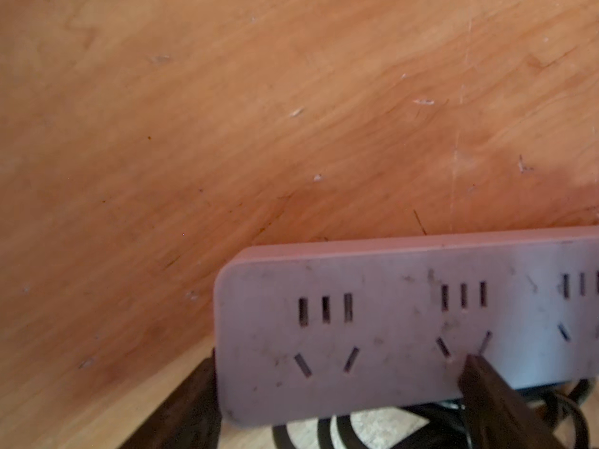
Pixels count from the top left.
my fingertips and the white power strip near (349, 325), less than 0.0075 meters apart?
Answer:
no
